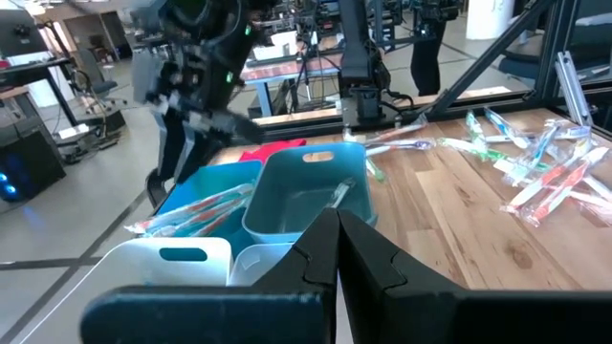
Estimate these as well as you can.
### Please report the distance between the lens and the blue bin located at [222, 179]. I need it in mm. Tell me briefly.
Close to 510 mm.

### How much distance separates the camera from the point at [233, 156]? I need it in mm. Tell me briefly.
Maybe 683 mm.

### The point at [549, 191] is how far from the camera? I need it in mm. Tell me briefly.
It's roughly 400 mm from the lens.

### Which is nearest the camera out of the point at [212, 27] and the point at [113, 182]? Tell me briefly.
The point at [212, 27] is closer to the camera.

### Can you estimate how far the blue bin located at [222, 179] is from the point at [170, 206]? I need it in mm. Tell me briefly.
The distance is about 98 mm.

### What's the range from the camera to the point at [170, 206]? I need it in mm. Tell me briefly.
Somewhere near 437 mm.

